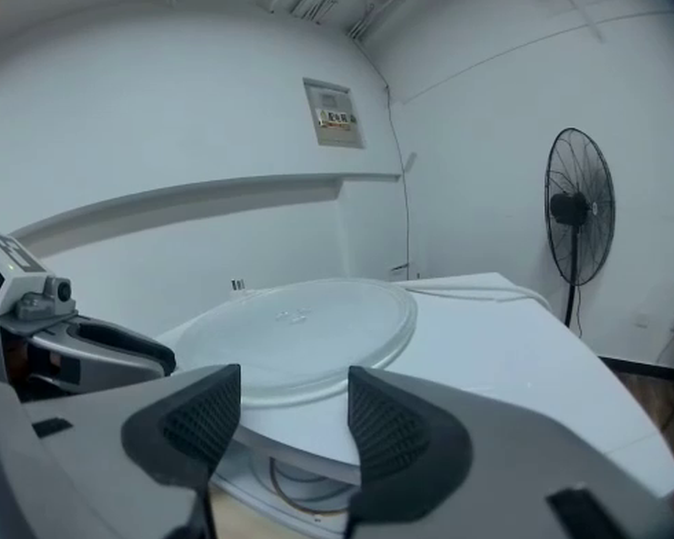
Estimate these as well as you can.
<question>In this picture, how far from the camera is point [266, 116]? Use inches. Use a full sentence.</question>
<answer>The camera is separated from point [266, 116] by 40.2 inches.</answer>
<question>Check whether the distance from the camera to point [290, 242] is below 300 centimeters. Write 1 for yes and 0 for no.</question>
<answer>1</answer>
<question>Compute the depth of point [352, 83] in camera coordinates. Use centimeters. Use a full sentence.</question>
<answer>The distance from the camera to point [352, 83] is 142.2 centimeters.</answer>
